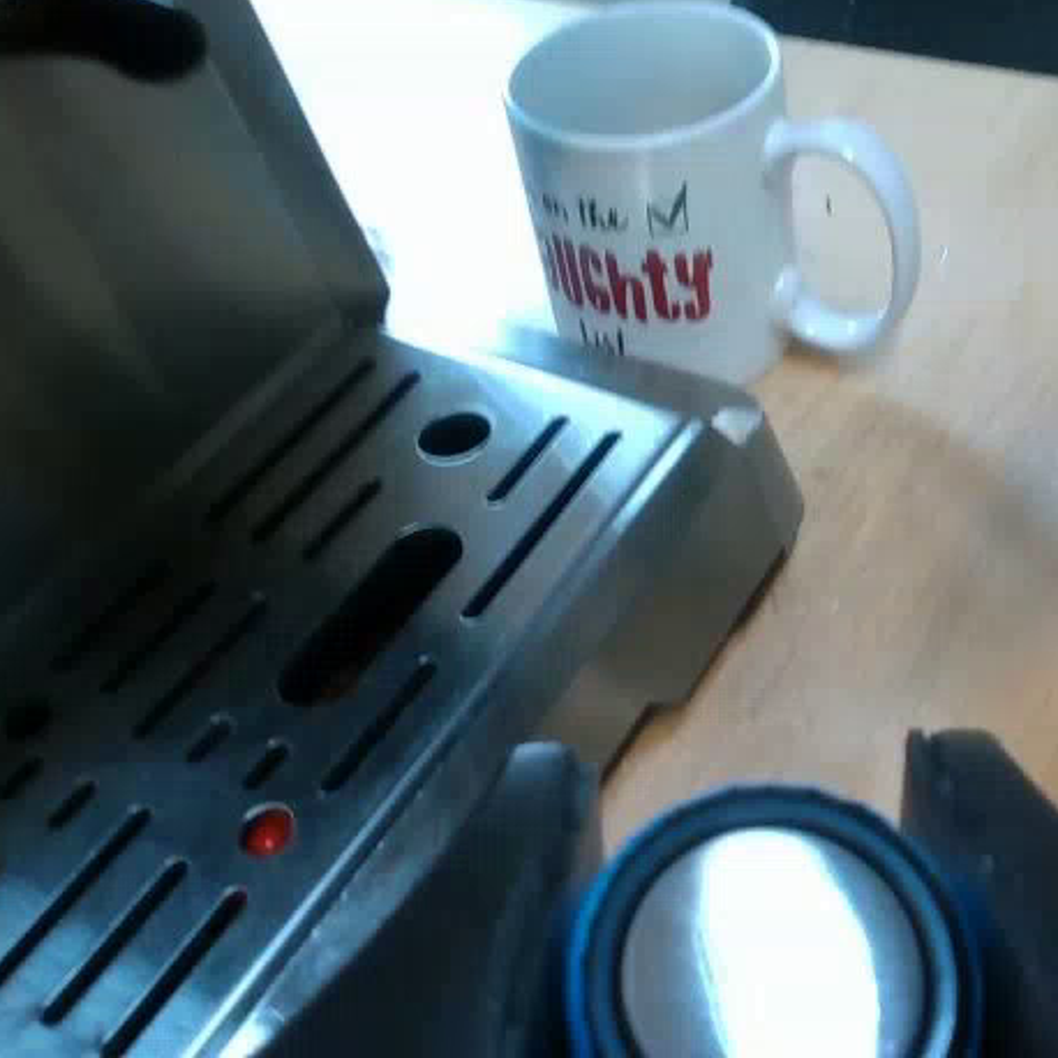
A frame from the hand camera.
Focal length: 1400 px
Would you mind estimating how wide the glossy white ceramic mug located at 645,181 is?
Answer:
105mm
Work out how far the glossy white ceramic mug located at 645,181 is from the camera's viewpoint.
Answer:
382mm
